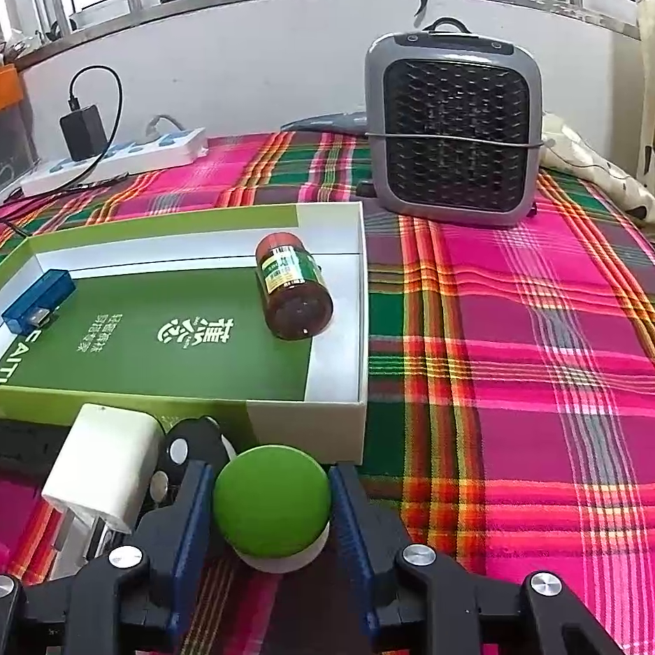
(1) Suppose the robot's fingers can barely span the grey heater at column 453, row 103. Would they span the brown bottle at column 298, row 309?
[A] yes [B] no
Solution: [A] yes
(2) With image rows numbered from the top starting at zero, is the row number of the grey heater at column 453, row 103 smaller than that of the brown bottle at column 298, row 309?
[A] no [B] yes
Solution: [B] yes
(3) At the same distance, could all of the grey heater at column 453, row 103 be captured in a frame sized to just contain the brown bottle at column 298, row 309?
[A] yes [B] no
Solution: [B] no
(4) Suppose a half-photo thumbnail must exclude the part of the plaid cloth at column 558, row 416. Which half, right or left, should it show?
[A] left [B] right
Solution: [A] left
